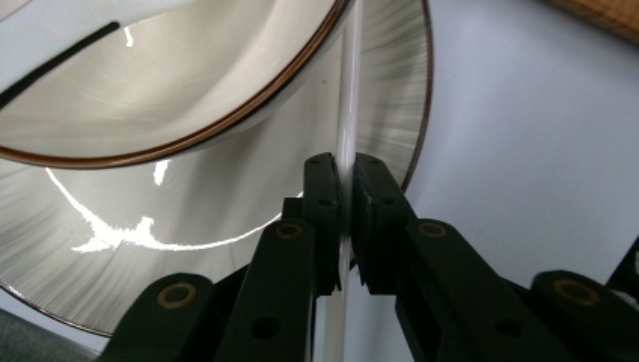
Input: I need to know: is pixel (210,219) nearer the camera than the plate at (391,91) is?
Output: nope
Input: Distance of the bowl at (172,68) from the lens, in cm? Round it. Leave out the unit.
Output: 12
Input: The bowl at (172,68) from the plate at (391,91), distance, in cm? Round it. Leave out the unit.
Output: 8
Input: Q: distance between pixel (269,29) and pixel (226,169), in cm? Round it. Leave out the unit.
Output: 6
Input: Please tell me the depth of pixel (269,29) as seen from the camera. [cm] Round it. Leave out the unit.
Output: 12
Input: how far away is pixel (559,263) from the camera in this shot
[cm] Round it. Leave out the unit.
Output: 13
